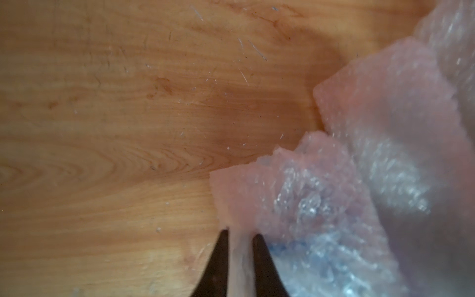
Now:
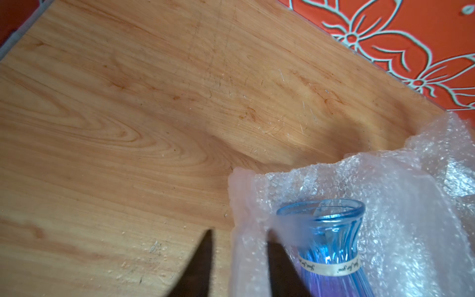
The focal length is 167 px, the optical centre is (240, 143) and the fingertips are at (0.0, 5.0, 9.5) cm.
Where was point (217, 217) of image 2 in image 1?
[147, 235]
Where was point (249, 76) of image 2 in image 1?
[148, 35]
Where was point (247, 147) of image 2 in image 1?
[168, 133]
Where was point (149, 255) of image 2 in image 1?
out of view
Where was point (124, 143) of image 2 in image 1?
[4, 186]
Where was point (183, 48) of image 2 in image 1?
[44, 35]
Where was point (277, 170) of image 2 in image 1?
[220, 149]
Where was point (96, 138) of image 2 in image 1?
out of view
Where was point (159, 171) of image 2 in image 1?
[56, 205]
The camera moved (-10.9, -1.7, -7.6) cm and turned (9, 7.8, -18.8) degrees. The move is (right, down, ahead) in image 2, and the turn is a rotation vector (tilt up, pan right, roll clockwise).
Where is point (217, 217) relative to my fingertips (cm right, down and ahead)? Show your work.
In image 1: (147, 235)
Lens distortion: small
With the camera's turn undone = (147, 235) rotated by (-9, -7.8, 18.8) degrees = (67, 237)
Disparity in x = 67 − 217 = -150 px
Pixels from centre = 67 − 240 = -173 px
Depth = (focal length × move right − pixels from centre × move ahead) ÷ disparity = (167 × (-10.9) − (-173) × (-7.6)) ÷ (-150) = (-1820.3 − 1314.8) ÷ (-150) = -3135.1 ÷ (-150) = 20.9 cm
Right of the camera ≈ -2.9 cm
Down from the camera ≈ 8.6 cm
From the fingertips = (right, down, depth) − fingertips = (-2.9, 8.6, 20.9) − (0.0, 5.0, 9.5) = (-2.9, 3.6, 11.4) cm
Would closing now pinch that exact spot? no
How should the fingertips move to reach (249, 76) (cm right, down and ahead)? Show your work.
In image 1: (148, 35)
Lens distortion: small
With the camera's turn undone = (148, 35) rotated by (-9, -7.8, 18.8) degrees = (163, 37)
Disparity in x = 163 − 249 = -86 px
Pixels from centre = 163 − 240 = -77 px
Depth = (focal length × move right − pixels from centre × move ahead) ÷ disparity = (167 × (-10.9) − (-77) × (-7.6)) ÷ (-86) = (-1820.3 − 585.2) ÷ (-86) = -2405.5 ÷ (-86) = 28.0 cm
Right of the camera ≈ 1.5 cm
Down from the camera ≈ -10.5 cm
From the fingertips = (right, down, depth) − fingertips = (1.5, -10.5, 28.0) − (0.0, 5.0, 9.5) = (1.5, -15.5, 18.5) cm
Would closing now pinch that exact spot? no
